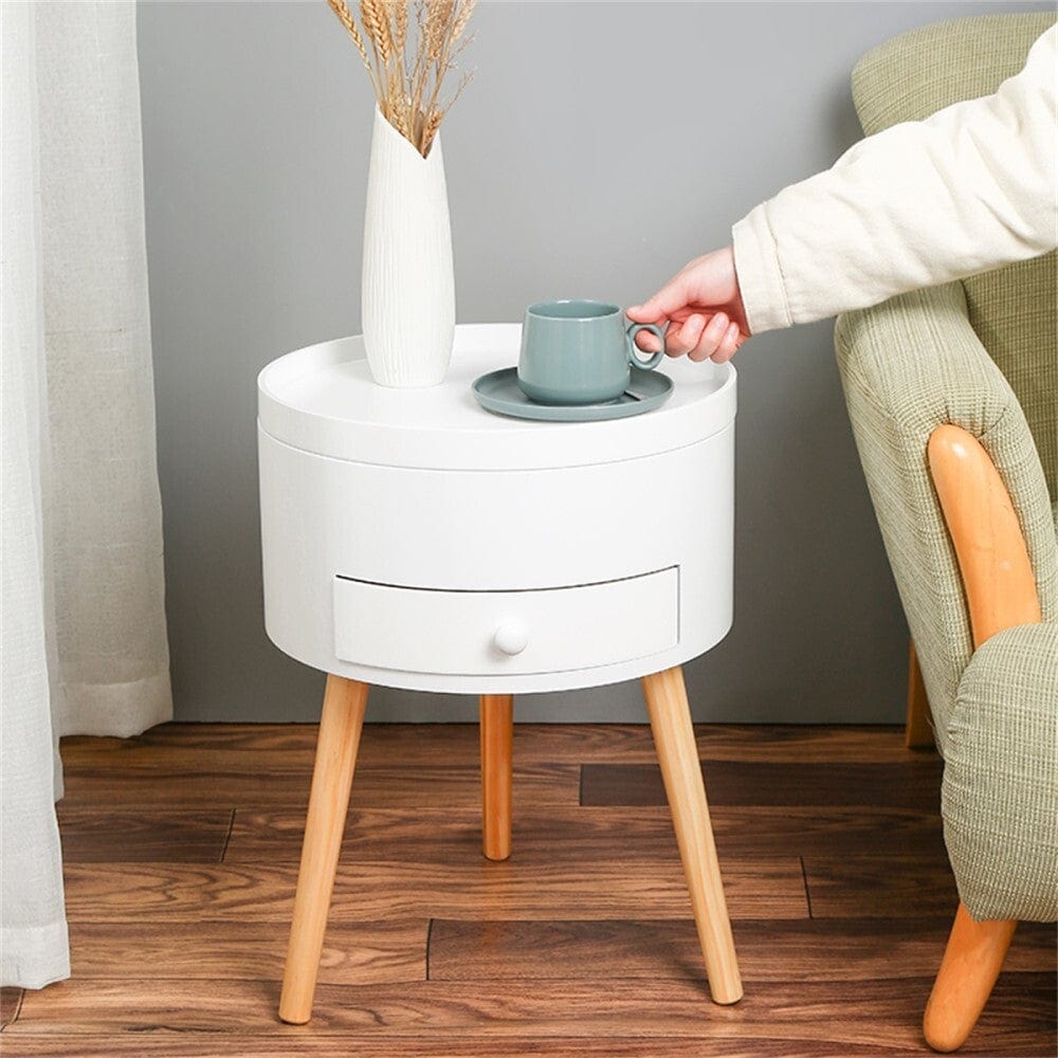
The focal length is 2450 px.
Operator: Does the teal saucer or the surface at (669, 33) sit farther from the camera? Return JSON.
Robot: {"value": "surface at (669, 33)"}
Operator: Judging from the image, how far is the white vase at (407, 263) from the teal saucer at (524, 407) (m)? Return JSON.
Robot: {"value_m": 0.17}
Operator: how far between the teal ceramic mug at (580, 352) and the round tabletop at (456, 417)
I need it in m. Return JSON.
Robot: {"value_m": 0.11}
Operator: For this image, is the round tabletop less than 3 m away from the camera? Return JSON.
Robot: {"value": true}
Operator: What's the z-distance of the surface at (92, 716) from the camera (m)? Return JSON.
Robot: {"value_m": 2.47}
